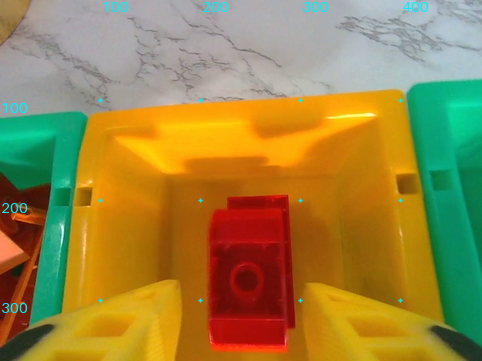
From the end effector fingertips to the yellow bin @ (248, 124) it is 5.9 centimetres.
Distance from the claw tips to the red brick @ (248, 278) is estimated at 3.0 centimetres.
